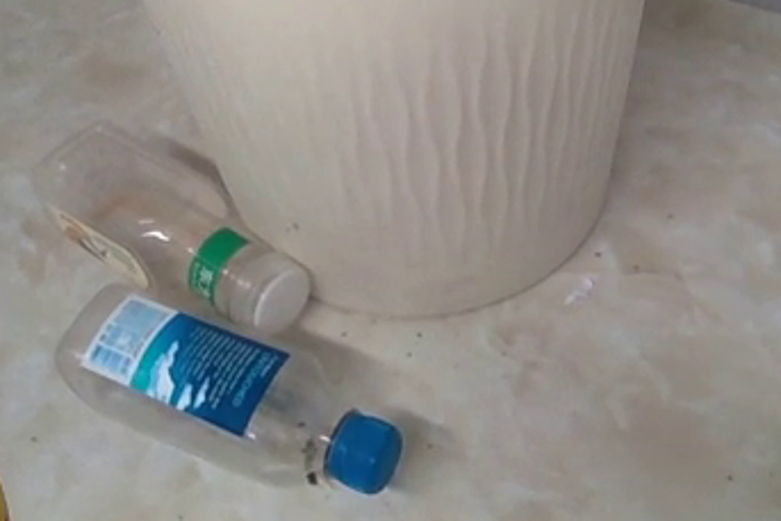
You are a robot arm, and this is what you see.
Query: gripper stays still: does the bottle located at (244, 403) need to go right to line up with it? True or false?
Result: true
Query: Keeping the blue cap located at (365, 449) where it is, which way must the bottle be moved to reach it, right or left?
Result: right
